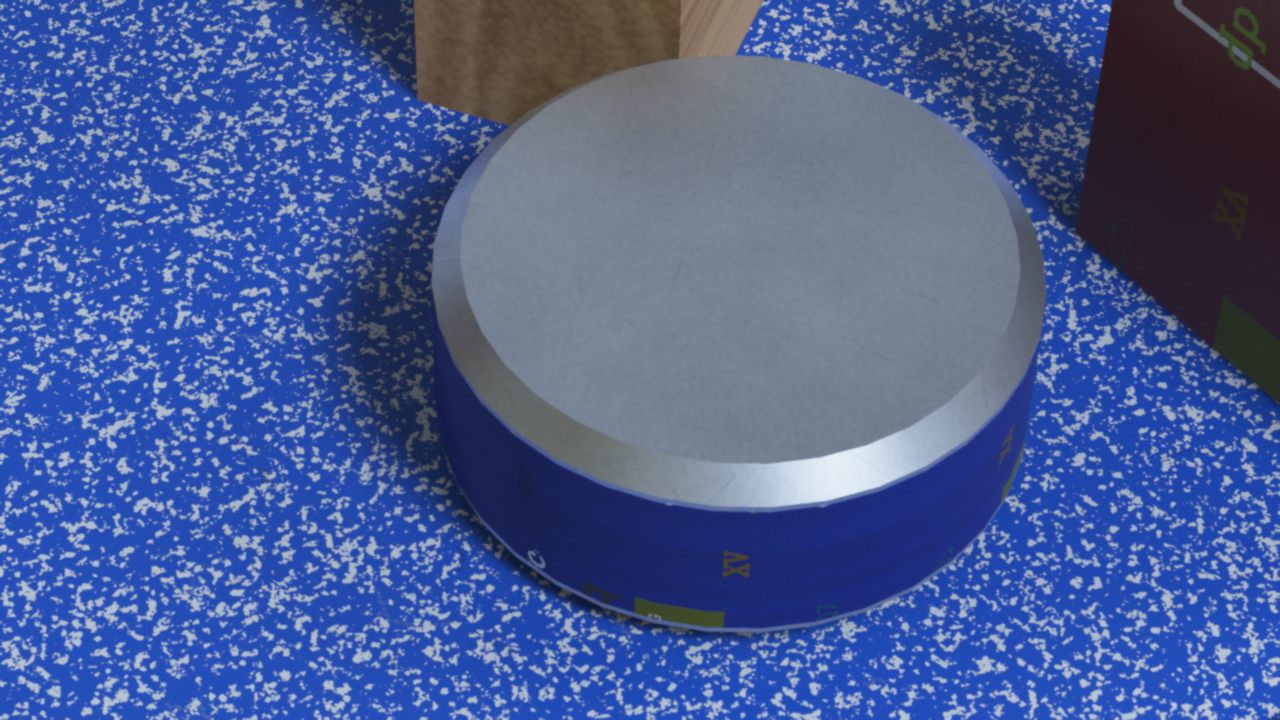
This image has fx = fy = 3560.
* **the spot at pixel 852,581 camera depth:** 48.1 centimetres
* **the can at pixel 735,341 camera range:** 47.8 centimetres
* **depth at the spot at pixel 399,529:** 50.1 centimetres
